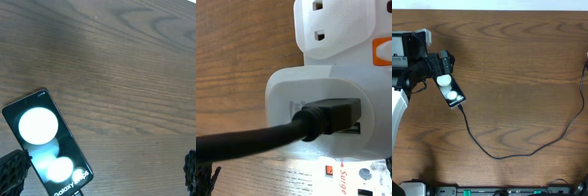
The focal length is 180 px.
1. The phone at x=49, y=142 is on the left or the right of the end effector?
It's left for the phone at x=49, y=142.
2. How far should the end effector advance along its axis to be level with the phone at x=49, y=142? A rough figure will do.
Approx. 139 mm.
